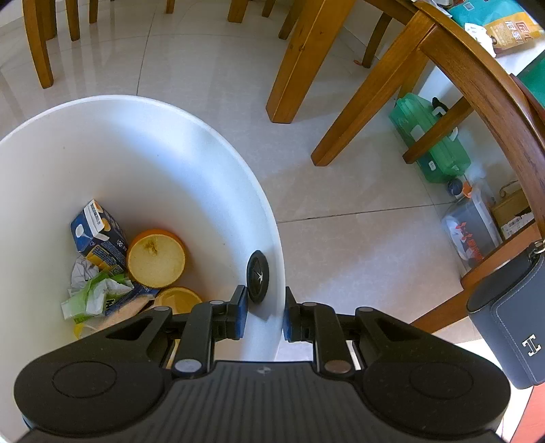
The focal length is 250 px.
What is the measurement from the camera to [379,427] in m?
0.036

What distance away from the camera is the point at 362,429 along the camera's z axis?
3.7 cm

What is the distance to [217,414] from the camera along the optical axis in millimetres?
41

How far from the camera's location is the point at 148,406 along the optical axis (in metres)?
0.039

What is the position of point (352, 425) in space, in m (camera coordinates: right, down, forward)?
(0.015, 0.039, 0.038)

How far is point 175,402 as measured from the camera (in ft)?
0.139

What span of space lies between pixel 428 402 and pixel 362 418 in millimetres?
16

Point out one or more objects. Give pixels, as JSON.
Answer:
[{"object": "blue drink carton", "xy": [99, 235]}, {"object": "white bin", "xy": [143, 164]}, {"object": "dark grey pouch", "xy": [514, 327]}, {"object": "green plastic container", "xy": [449, 157]}, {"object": "black round disc", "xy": [258, 277]}]

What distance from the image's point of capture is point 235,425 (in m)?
0.039

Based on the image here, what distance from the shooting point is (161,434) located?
0.107 ft

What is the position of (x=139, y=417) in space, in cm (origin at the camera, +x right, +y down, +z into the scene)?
(-2.8, 3.8, 3.5)

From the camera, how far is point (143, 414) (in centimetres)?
3.6
